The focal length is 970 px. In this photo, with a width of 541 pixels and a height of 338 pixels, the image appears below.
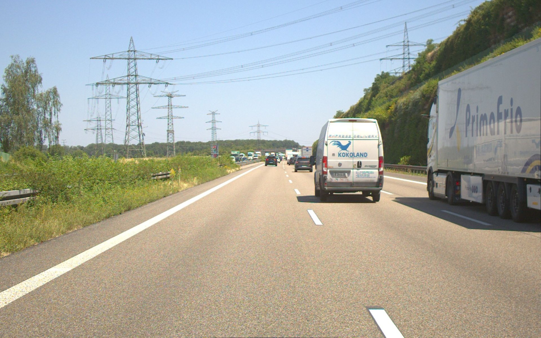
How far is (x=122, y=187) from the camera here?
99.4 feet

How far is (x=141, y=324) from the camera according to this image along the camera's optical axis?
28.4 ft

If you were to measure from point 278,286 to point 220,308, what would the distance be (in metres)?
1.77

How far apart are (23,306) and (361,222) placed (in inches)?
527

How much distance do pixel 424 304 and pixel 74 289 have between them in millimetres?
3952

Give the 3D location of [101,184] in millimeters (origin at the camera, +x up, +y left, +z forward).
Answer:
(-551, 4835, 27969)

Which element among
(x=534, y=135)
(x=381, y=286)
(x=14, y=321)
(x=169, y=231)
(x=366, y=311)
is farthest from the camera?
(x=534, y=135)

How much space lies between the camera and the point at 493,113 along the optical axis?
25.2m

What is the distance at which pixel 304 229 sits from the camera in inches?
778

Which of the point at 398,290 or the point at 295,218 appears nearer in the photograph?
the point at 398,290

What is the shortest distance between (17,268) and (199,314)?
4.49 m

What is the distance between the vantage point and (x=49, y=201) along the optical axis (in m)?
20.2

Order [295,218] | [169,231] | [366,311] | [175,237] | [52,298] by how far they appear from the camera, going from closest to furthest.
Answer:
[366,311]
[52,298]
[175,237]
[169,231]
[295,218]

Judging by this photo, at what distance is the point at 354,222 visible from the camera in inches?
881

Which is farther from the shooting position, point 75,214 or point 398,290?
point 75,214

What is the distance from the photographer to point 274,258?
46.7ft

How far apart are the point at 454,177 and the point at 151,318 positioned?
23.2 m

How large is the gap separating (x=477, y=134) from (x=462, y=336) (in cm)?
1974

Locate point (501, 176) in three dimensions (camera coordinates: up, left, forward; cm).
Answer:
(-29, -594, 2467)

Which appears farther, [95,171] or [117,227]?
[95,171]

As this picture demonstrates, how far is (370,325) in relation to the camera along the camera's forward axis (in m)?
8.69

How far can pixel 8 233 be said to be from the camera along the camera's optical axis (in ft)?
52.0

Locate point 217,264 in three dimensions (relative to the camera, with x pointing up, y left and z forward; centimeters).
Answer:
(-138, 71, 1350)
